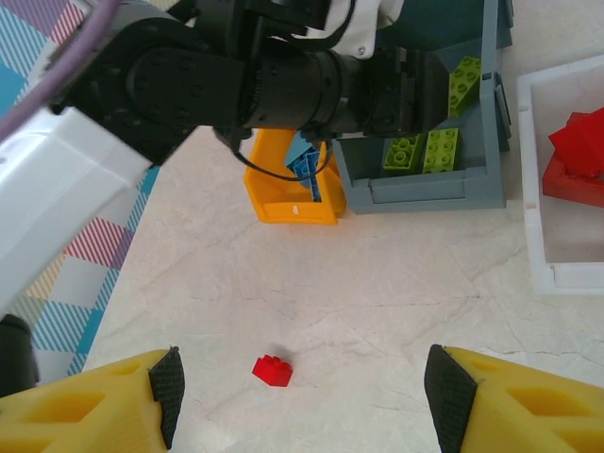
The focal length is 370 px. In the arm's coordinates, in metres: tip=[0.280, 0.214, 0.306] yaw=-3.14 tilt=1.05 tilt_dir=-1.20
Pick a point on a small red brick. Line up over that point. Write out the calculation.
Small red brick: at (274, 371)
Where the gripper would land: (485, 404)
Offset right in the image ~ -0.203 m
Offset up in the image ~ 0.038 m
Image right, in the arm's axes = (cos(yaw), sin(yaw)) = (cos(-3.14), sin(-3.14)) = (-1.000, -0.002)
Image up, in the arm's axes = (-sin(yaw), cos(yaw)) = (0.002, -1.000)
Move = offset right * image right + offset up * image up = -0.203 * (-1.000, -0.002) + 0.038 * (0.002, -1.000) = (0.203, -0.038) m
Target = tip + move = (0.280, 0.214) + (0.203, -0.038) = (0.483, 0.176) m
Length of the move = sqrt(0.203**2 + (-0.038)**2) = 0.207 m
Lined up already (within 0.02 m)? 0.207 >= 0.02, so no
